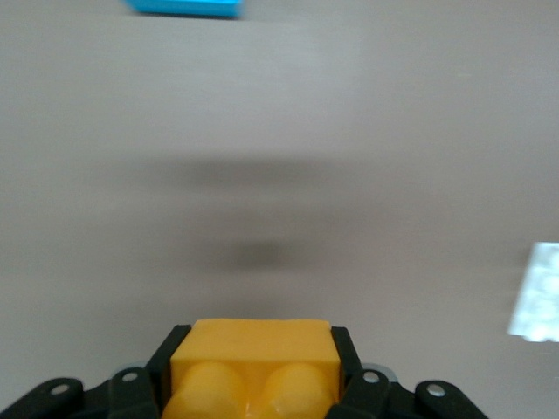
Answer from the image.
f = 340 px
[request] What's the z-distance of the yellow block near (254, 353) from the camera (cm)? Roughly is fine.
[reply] Roughly 13 cm.
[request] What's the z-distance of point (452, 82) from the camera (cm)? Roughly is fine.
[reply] Roughly 34 cm.
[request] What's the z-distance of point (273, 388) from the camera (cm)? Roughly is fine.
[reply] Roughly 11 cm.
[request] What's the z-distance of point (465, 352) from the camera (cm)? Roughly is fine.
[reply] Roughly 44 cm.
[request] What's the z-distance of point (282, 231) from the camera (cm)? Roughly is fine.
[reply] Roughly 37 cm.
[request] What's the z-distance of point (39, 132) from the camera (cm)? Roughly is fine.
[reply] Roughly 32 cm.
